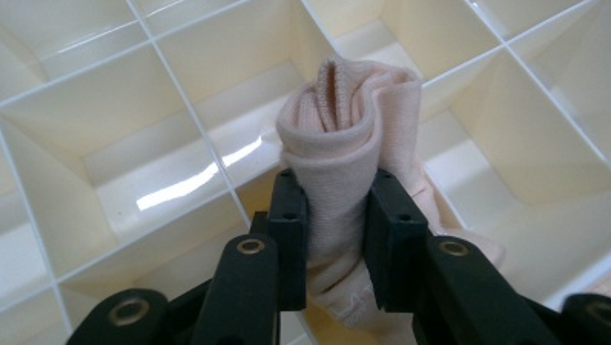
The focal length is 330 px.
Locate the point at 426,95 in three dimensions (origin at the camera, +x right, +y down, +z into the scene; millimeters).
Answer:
(47, -30, 130)

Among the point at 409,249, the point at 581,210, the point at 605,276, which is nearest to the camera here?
the point at 409,249

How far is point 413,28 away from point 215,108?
0.344 feet

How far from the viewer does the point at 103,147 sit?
154mm

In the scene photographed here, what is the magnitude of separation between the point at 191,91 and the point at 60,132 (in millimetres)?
54

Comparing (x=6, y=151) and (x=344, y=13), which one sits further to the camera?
(x=344, y=13)

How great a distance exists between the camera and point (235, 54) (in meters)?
0.15

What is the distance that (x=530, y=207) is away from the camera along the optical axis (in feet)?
0.51

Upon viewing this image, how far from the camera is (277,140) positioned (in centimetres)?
15.9

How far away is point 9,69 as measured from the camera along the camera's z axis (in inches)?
5.26

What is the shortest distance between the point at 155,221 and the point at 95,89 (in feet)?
0.19

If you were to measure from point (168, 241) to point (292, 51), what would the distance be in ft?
0.34

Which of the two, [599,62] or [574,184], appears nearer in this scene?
[574,184]

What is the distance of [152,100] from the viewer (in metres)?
0.14

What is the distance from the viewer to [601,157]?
0.12m

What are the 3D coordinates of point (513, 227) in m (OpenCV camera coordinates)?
(0.097, 0.026, 0.156)

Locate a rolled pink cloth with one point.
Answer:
[350, 137]

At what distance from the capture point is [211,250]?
0.14 meters
